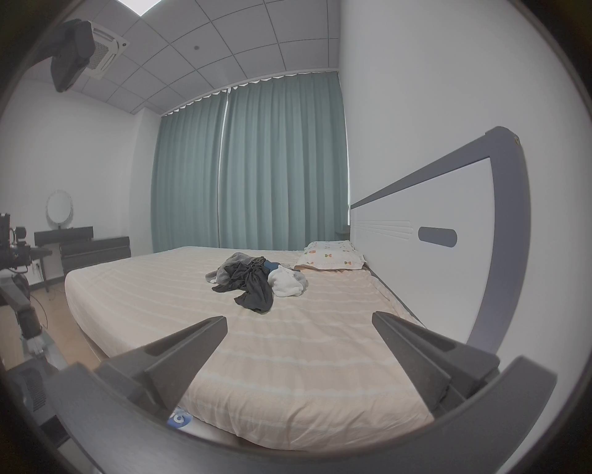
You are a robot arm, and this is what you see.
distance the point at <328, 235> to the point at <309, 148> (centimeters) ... 110.9
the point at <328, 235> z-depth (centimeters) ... 194.2
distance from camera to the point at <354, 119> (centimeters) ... 119.6
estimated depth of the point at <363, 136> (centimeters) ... 96.5
